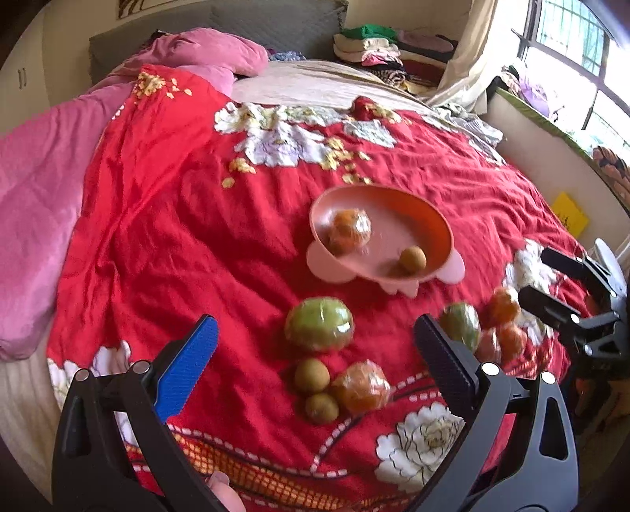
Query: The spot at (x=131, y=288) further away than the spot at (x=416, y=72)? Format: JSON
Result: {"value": false}
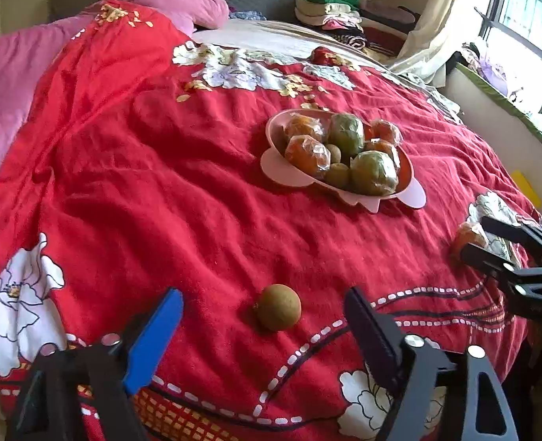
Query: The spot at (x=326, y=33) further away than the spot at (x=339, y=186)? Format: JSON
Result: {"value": true}
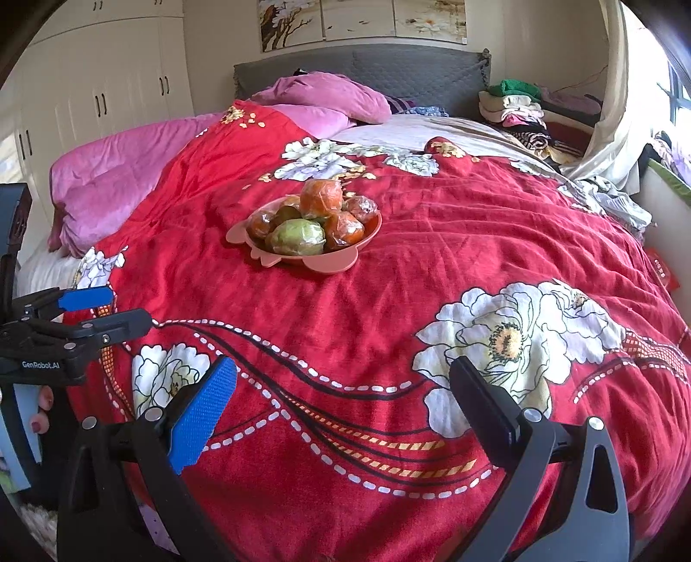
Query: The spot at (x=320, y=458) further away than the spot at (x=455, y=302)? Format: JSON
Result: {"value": false}
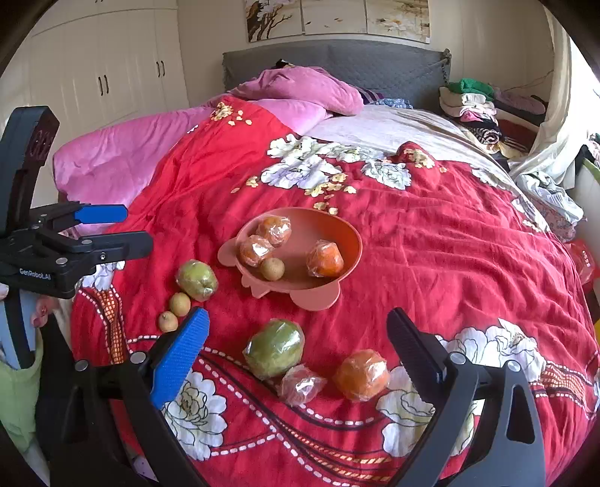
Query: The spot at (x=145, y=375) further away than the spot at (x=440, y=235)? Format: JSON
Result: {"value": false}
